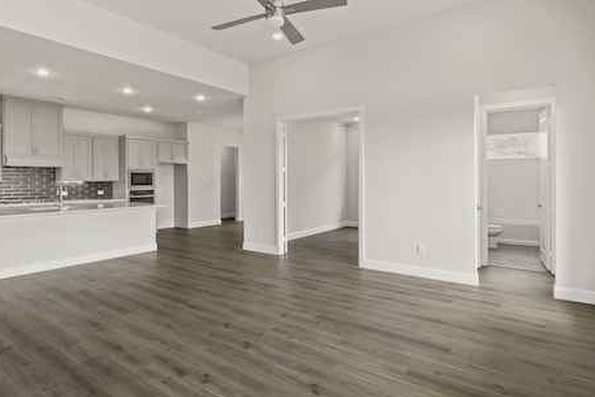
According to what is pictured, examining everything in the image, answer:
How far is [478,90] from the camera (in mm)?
4351

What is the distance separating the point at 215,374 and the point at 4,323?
7.34 ft

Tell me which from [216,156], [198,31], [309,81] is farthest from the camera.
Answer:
[216,156]

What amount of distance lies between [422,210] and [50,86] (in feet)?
19.5

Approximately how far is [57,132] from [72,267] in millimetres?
3157

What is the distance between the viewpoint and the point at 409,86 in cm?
482

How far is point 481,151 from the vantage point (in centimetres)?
528

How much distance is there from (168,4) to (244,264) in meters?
3.64

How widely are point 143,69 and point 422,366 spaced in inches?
182

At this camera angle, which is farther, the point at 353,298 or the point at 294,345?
the point at 353,298

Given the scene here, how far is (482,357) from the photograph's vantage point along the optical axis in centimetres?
282

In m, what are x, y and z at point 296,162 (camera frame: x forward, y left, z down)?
(7.82, 0.05, -0.80)

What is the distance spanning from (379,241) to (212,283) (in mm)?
2307

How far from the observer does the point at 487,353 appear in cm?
288

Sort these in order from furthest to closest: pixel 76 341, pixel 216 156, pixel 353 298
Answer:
pixel 216 156 → pixel 353 298 → pixel 76 341

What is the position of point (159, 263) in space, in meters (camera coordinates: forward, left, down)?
(5.61, 2.14, 0.99)

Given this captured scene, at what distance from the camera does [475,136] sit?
4444mm

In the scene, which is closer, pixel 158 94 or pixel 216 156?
pixel 158 94

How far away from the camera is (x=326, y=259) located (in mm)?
5939

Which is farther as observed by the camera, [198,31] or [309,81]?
[309,81]

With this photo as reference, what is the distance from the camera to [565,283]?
4.07 metres

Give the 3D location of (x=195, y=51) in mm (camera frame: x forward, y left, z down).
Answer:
(5372, 1560, -2259)

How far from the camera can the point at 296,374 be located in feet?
8.28
